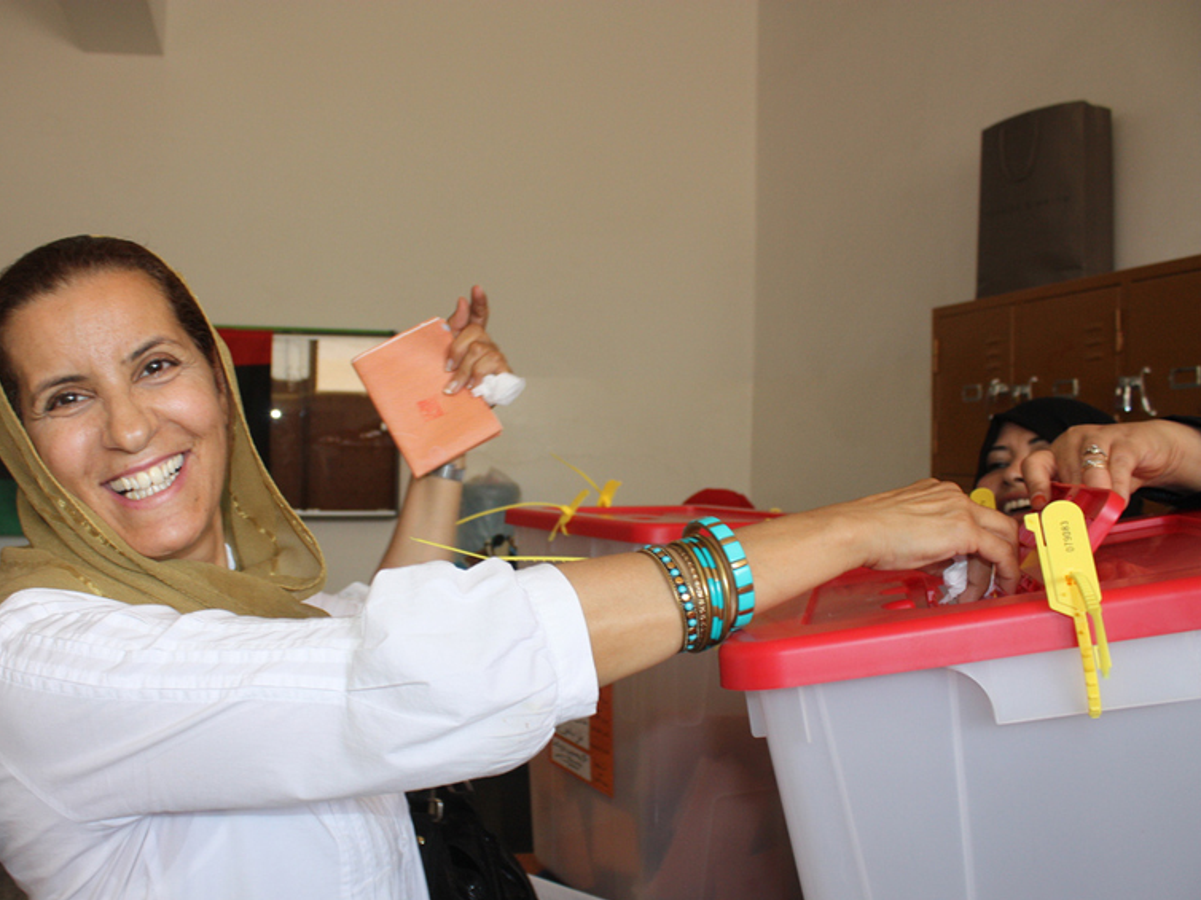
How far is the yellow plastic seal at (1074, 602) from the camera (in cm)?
51.9
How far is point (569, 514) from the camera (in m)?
1.121
